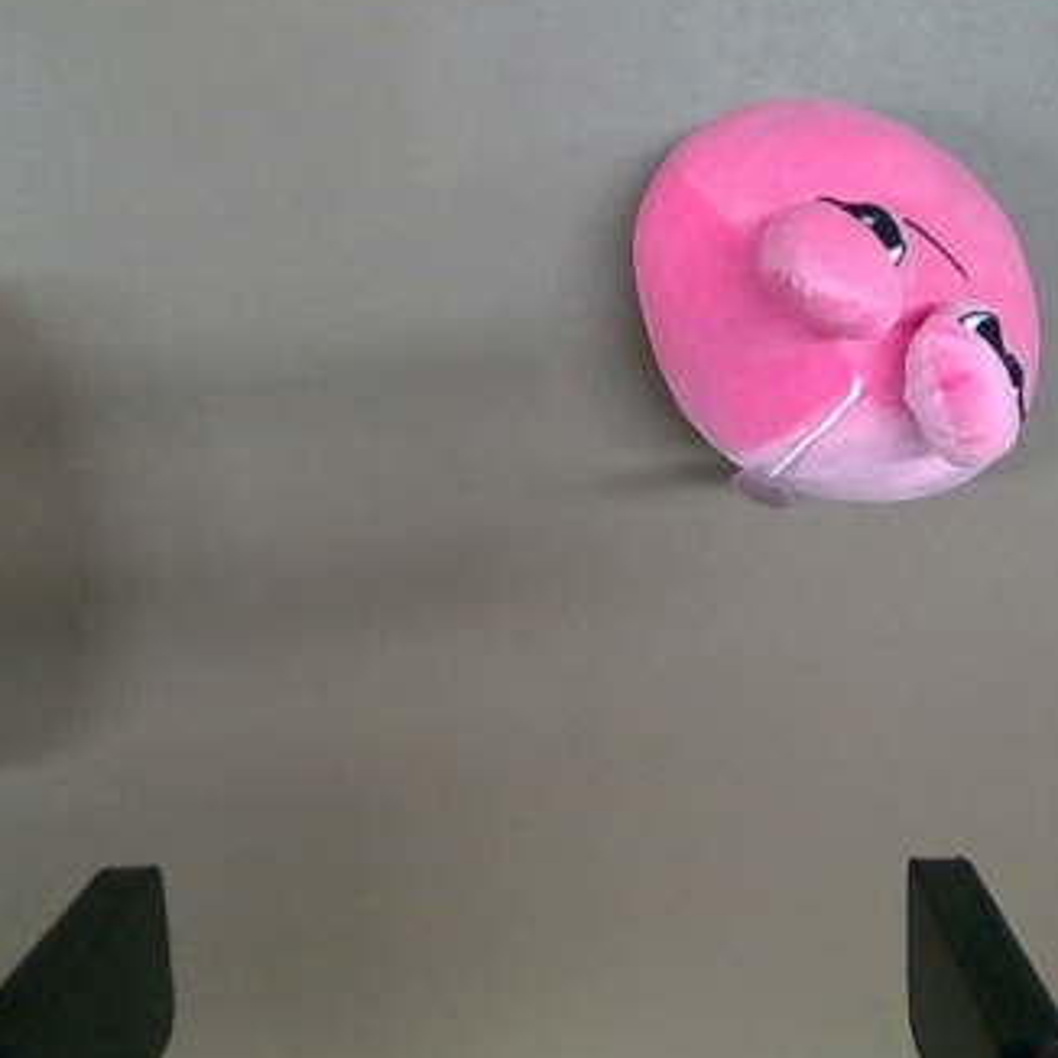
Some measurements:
Check this for me: is the toy narrower than 8 cm?

no

Holding the camera still, in which sideways direction must the toy be moved to be centred in the image?

left

